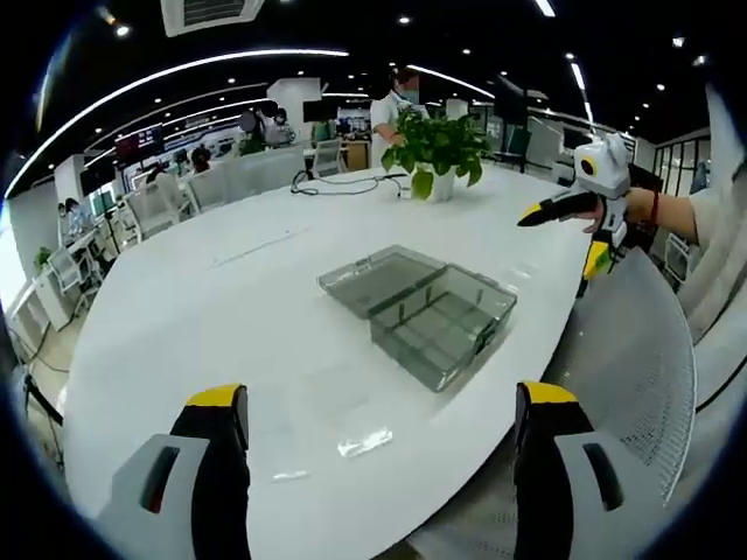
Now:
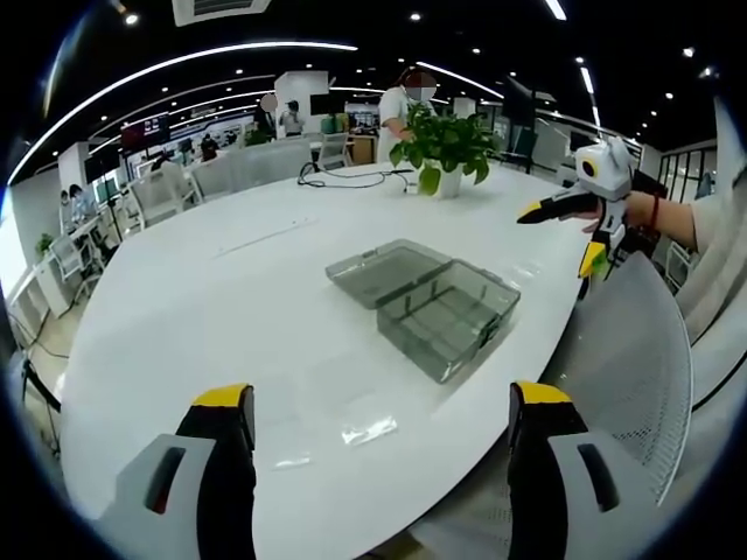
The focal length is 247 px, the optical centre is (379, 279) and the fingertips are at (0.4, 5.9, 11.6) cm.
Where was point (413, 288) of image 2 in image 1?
[407, 296]
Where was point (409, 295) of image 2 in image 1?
[402, 303]
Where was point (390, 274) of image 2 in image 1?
[383, 282]
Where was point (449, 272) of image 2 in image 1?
[444, 277]
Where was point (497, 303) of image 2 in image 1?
[494, 308]
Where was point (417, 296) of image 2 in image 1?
[411, 304]
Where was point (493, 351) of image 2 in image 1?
[490, 357]
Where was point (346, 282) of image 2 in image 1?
[339, 292]
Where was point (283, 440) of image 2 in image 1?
[278, 451]
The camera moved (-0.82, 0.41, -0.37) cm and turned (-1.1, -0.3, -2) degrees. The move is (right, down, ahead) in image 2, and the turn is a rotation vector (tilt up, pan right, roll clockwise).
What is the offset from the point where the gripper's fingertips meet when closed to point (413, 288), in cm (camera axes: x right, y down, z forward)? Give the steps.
Same point in image 1: (407, 296)
Lens distortion: small
Corrected for the turn = (407, 296) rotated by (1.1, 0.3, 2) degrees = (408, 292)
Parallax in x = 408 - 413 = -5 px, too small to triangulate
Depth by eye: about 31.8 cm
Right of the camera = (x - centre x) * depth / focal length = (413 - 379) * 31.8 / 247 = 4.4 cm
Down from the camera = (y - centre y) * depth / focal length = (288 - 279) * 31.8 / 247 = 1.2 cm
Offset = (right, down, depth) - fingertips = (4.4, 1.2, 31.8) - (0.4, 5.9, 11.6) = (4.0, -4.7, 20.2) cm
Between the fingers? no
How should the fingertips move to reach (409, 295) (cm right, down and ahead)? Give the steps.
Same point in image 1: (402, 303)
Lens distortion: small
Corrected for the turn = (402, 303) rotated by (1.1, 0.3, 2) degrees = (402, 299)
Parallax in x = 402 - 409 = -7 px, too small to triangulate
Depth by eye: about 31.7 cm
Right of the camera: about 3.8 cm
Down from the camera: about 2.2 cm
Offset = (right, down, depth) - fingertips = (3.8, 2.2, 31.7) - (0.4, 5.9, 11.6) = (3.4, -3.7, 20.1) cm
Between the fingers? no
